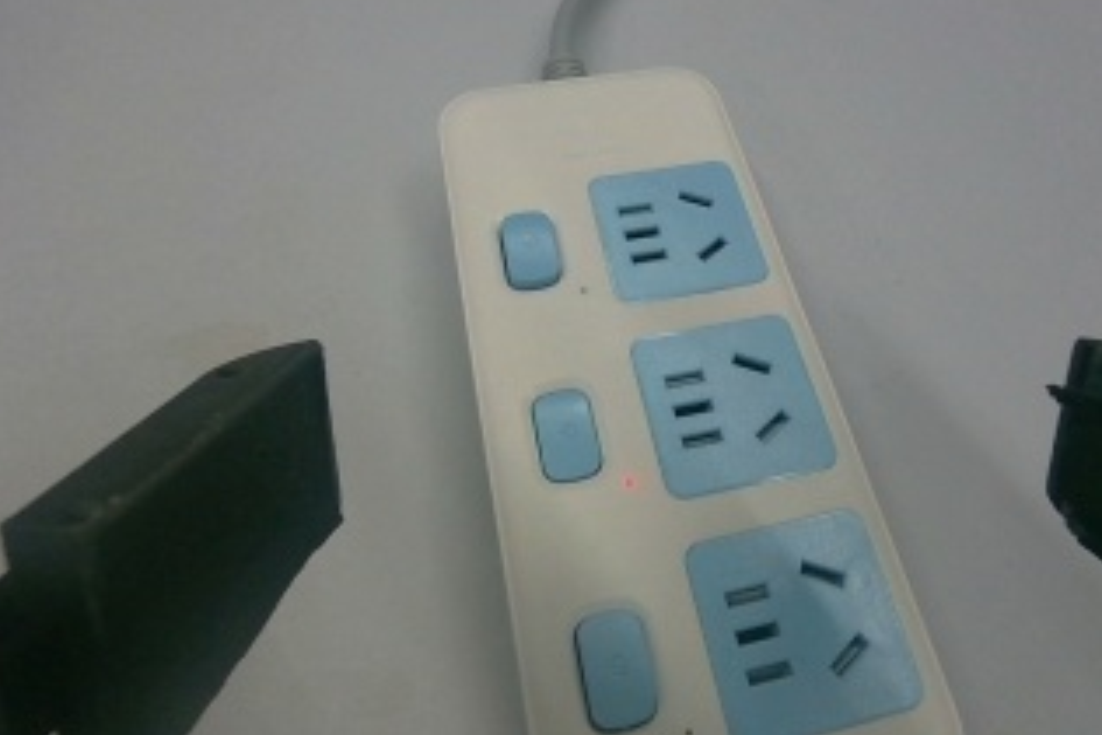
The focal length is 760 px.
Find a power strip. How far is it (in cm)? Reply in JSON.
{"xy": [715, 614], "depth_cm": 12.9}
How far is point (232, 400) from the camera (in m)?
0.075
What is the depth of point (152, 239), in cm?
19.2
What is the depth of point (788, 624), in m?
0.129
